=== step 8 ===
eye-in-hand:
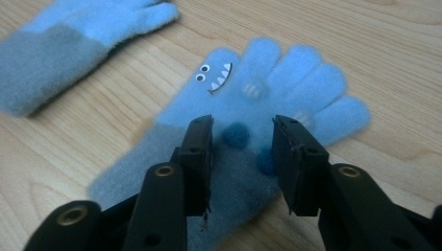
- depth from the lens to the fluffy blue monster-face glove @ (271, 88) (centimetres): 13.0
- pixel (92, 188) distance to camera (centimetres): 11.1
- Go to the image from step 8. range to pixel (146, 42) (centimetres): 15.1
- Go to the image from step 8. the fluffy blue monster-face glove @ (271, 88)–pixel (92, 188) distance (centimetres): 10.7
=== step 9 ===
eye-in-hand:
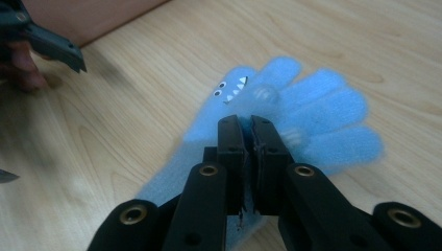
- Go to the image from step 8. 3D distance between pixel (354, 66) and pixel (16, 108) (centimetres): 19.1
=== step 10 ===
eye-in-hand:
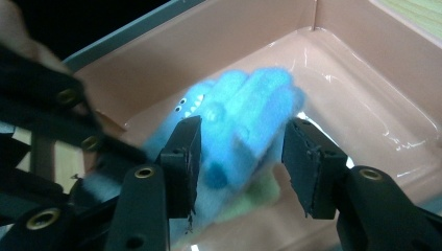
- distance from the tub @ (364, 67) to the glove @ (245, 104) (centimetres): 13.8
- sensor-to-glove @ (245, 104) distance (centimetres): 13.7
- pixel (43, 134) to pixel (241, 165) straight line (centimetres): 9.0
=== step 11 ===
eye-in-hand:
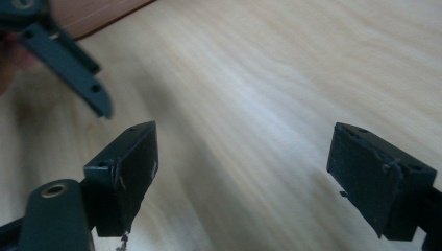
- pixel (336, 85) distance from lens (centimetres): 13.6
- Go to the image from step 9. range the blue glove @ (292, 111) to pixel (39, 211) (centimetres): 20.9
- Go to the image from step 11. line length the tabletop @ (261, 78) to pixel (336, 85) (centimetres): 4.5
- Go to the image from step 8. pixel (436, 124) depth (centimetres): 11.6
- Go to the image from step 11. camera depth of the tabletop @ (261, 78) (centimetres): 14.8
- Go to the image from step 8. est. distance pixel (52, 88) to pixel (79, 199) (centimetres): 6.5
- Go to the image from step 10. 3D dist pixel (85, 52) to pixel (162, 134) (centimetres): 9.9
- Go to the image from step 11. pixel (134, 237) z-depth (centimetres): 11.3
